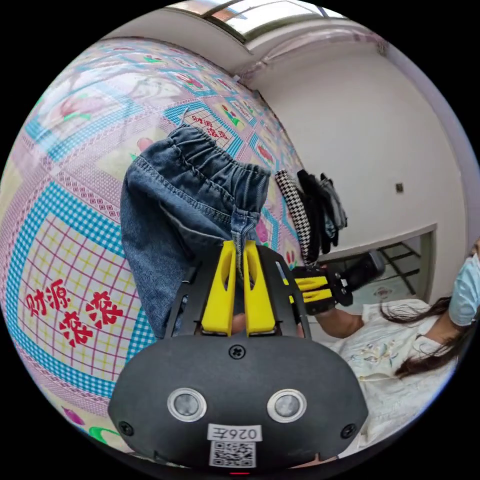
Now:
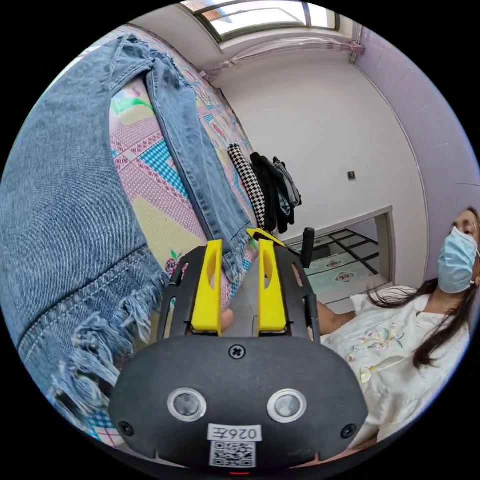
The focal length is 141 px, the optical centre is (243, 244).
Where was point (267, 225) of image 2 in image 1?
[310, 254]
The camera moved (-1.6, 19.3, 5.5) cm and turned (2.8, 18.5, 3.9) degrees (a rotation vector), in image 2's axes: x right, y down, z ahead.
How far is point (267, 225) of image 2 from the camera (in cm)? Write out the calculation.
Same point in image 1: (310, 254)
Lens distortion: too large to triangulate
Depth by eye ~ 75.1 cm
